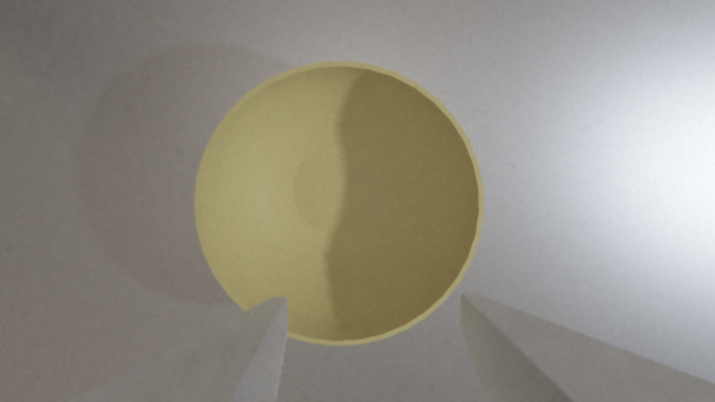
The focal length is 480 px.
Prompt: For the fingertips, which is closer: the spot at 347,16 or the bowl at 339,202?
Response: The bowl.

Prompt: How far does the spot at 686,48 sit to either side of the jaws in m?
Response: 0.23 m to the right.

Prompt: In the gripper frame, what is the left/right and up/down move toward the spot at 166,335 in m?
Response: 0.14 m to the left / 0.11 m down.

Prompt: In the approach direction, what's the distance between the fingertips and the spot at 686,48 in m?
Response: 0.21 m.

